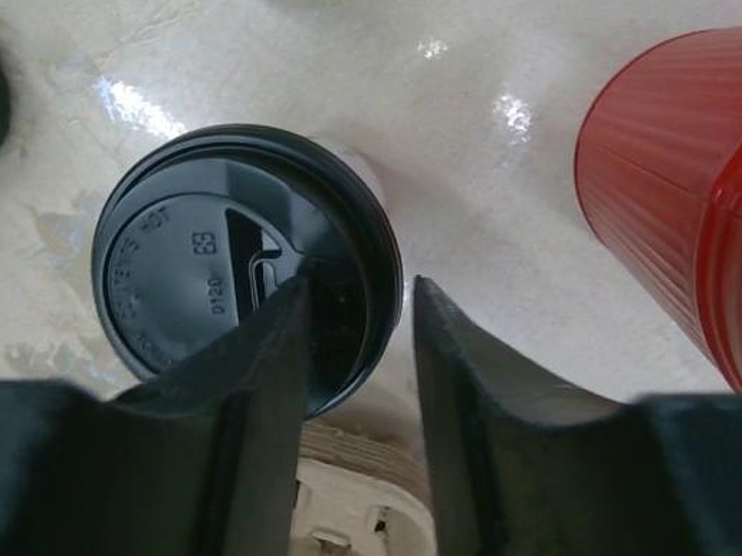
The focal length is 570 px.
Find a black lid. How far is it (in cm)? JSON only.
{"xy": [235, 210], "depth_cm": 14.2}
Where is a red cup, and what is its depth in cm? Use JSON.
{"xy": [695, 150], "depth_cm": 13.0}
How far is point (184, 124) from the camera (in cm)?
26.7
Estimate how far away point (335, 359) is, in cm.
14.8
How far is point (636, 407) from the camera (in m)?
0.03
